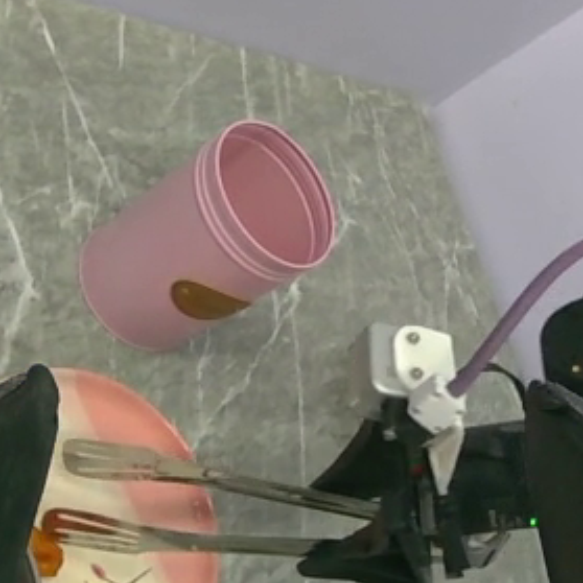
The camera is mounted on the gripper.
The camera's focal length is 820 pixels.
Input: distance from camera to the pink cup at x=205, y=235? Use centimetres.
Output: 50.2 centimetres.
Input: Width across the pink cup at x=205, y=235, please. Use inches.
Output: 3.9 inches.
